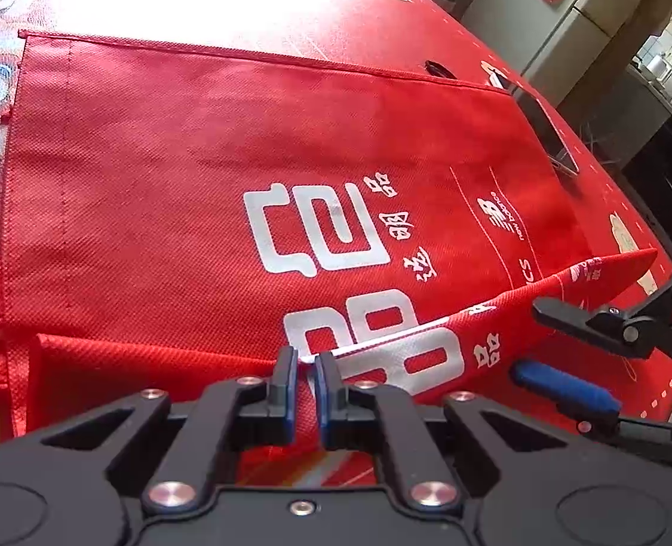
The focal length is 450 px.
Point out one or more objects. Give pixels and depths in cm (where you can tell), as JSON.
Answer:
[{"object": "phone", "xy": [549, 137]}, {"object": "red shopping bag", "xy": [241, 155], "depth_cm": 21.7}, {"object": "small black ring", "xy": [439, 68]}]

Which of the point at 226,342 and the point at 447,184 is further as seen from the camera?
the point at 447,184

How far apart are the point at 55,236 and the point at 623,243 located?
504 mm

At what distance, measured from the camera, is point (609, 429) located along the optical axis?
0.668ft

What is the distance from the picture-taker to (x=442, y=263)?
23.9 cm

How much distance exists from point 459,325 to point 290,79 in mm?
180

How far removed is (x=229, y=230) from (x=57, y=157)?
88mm

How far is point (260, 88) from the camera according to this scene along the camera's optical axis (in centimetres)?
24.6

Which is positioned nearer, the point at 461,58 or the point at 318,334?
the point at 318,334

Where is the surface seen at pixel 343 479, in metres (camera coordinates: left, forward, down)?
(-0.004, 0.161, 0.080)

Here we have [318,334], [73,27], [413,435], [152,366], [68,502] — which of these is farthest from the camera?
[73,27]

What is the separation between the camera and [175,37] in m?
0.269

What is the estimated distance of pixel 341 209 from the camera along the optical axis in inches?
8.97

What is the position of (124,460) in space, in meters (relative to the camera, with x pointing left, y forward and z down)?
(0.036, 0.067, 0.033)

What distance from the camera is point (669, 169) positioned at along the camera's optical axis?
8.194ft

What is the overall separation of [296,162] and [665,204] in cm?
333.3

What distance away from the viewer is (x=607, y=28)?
1470 millimetres

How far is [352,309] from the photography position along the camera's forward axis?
0.197m
